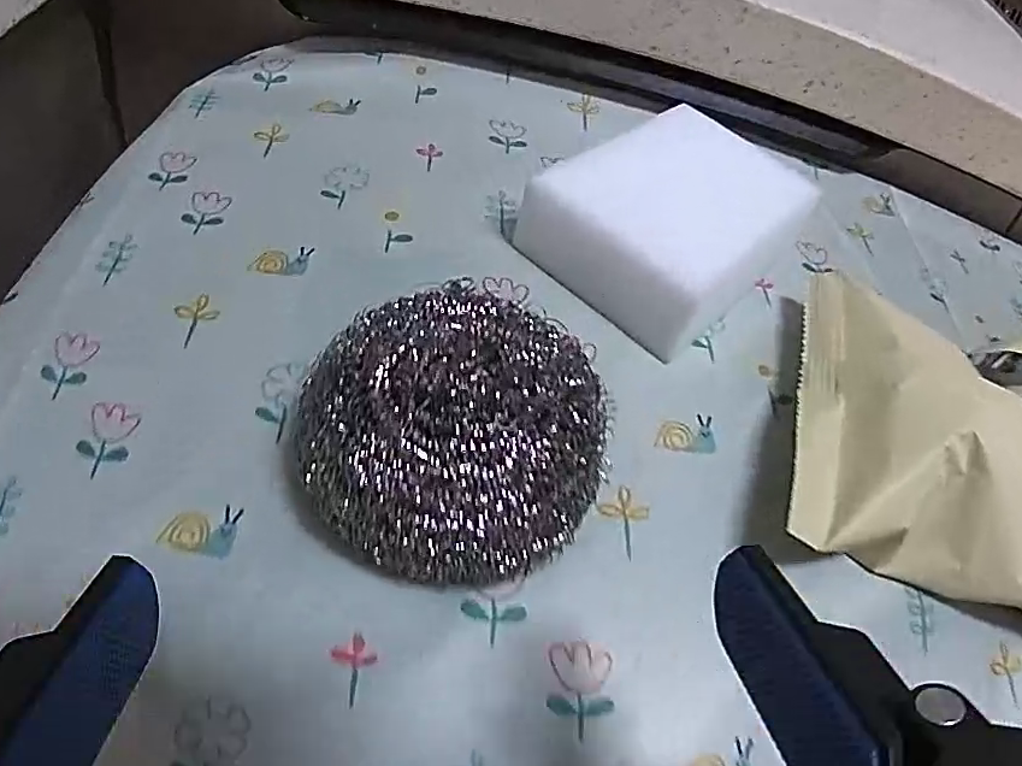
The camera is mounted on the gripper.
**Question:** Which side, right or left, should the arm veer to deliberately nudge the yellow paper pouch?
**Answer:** right

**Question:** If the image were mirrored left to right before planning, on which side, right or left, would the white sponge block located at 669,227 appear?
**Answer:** left

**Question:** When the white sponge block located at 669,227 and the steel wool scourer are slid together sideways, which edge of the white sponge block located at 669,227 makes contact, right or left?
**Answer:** left

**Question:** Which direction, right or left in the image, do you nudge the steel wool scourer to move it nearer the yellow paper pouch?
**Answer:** right

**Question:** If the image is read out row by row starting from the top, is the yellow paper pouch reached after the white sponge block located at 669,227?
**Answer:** yes

